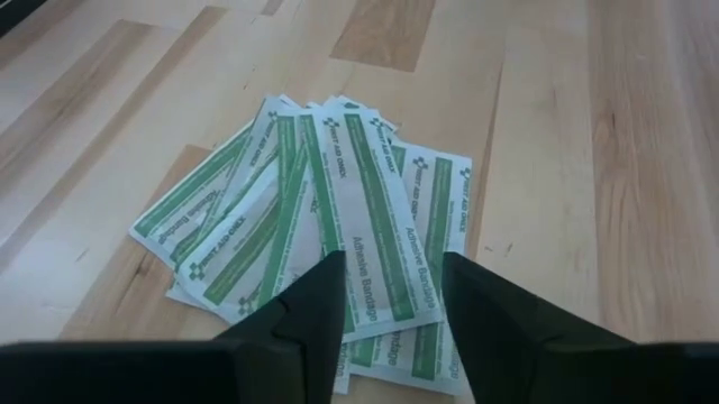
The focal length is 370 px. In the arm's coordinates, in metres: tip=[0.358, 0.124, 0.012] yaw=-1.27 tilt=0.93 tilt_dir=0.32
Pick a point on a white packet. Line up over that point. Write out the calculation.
White packet: pixel (365, 217)
Spot straight below the gripper: (391, 290)
Offset right in the picture: about -0.009 m
Offset up in the picture: about 0.028 m
Picture right, in the arm's axes = (cos(yaw), sin(yaw)) = (cos(-1.27), sin(-1.27)) = (0.296, -0.955)
Picture up, in the arm's axes = (-sin(yaw), cos(yaw)) = (0.955, 0.296)
Move = offset right * picture right + offset up * picture up = -0.009 * (0.296, -0.955) + 0.028 * (0.955, 0.296) = (0.024, 0.017) m
Goal = tip + move = (0.358, 0.124) + (0.024, 0.017) = (0.382, 0.141) m
Distance to move = sqrt(0.024^2 + 0.017^2) = 0.029 m
Lined up before moving (within 0.02 m)? 0.029 >= 0.02, so no
